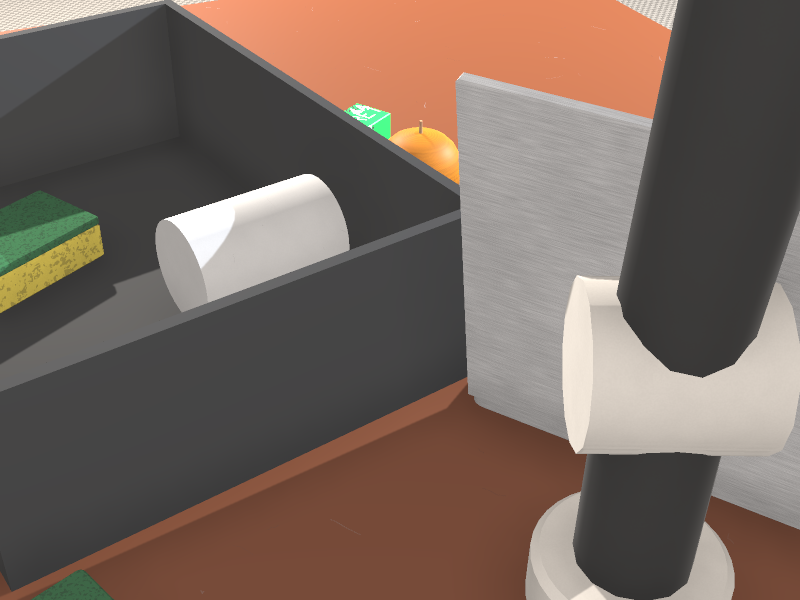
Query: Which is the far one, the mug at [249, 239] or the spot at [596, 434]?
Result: The mug at [249, 239].
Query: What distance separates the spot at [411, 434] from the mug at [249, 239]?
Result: 0.156 meters.
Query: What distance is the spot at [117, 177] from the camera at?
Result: 0.871 meters.
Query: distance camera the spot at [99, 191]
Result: 0.852 meters.
